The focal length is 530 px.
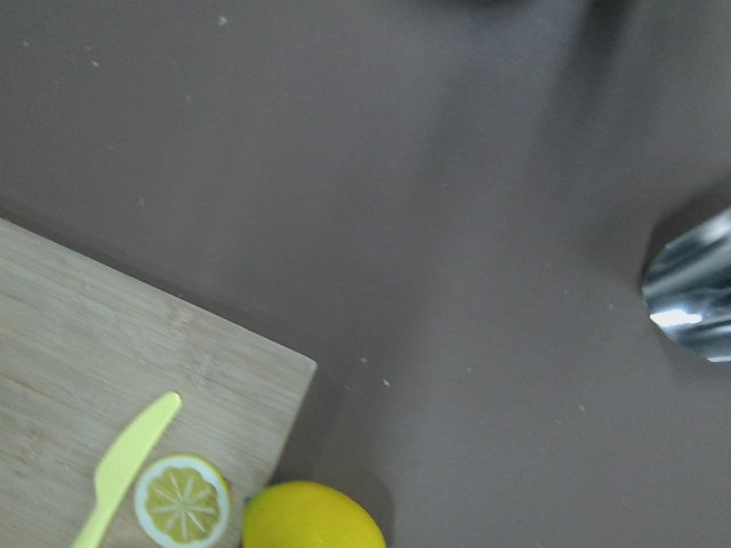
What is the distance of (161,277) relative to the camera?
13.40 inches

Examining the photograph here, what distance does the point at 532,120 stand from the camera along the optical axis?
0.321m

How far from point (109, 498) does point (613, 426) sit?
1.013ft

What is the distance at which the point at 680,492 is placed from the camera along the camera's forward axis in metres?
0.313

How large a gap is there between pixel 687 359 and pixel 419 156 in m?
0.200

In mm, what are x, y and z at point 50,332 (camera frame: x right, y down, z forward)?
(-197, 38, 329)

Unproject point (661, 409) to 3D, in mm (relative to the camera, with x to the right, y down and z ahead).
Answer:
(176, 82, 314)

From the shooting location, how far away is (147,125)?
34.2 cm

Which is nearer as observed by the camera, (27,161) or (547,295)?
(547,295)

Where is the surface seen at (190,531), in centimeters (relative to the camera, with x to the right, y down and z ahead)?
(-10.6, 15.6, 31.6)

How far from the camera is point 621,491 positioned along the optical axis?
0.316 metres

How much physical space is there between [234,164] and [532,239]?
19.2 cm

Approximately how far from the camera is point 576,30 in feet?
1.046

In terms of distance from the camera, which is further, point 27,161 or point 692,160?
point 27,161

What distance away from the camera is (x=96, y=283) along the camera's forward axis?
32.9cm

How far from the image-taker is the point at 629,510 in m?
0.315

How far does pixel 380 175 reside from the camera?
0.329m

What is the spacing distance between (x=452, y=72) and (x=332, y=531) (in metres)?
0.274

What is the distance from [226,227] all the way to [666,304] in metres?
0.271

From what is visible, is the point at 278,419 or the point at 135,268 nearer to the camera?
the point at 278,419
